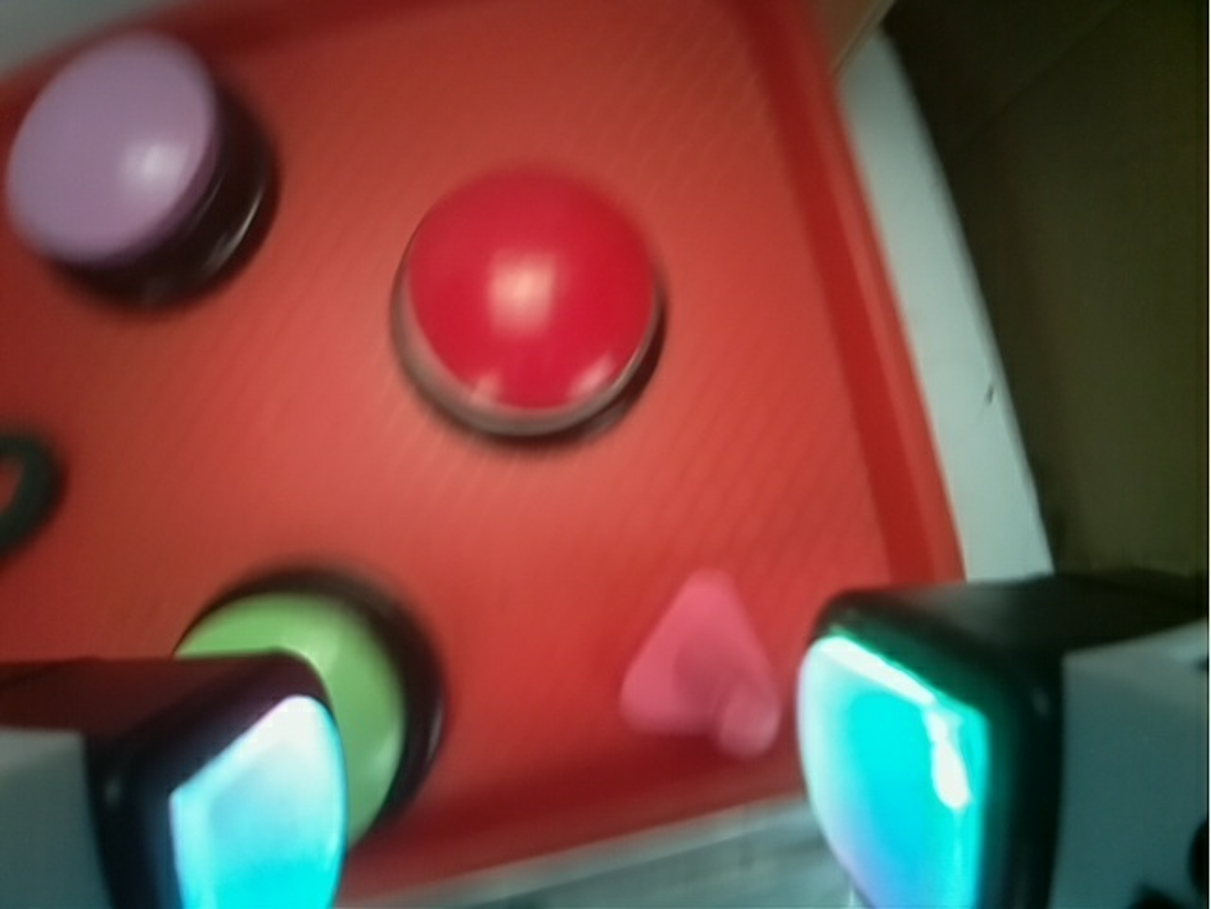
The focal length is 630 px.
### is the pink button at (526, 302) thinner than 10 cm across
yes

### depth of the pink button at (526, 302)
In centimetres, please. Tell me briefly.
In this image, the depth of the pink button at (526, 302) is roughly 17.3 cm.

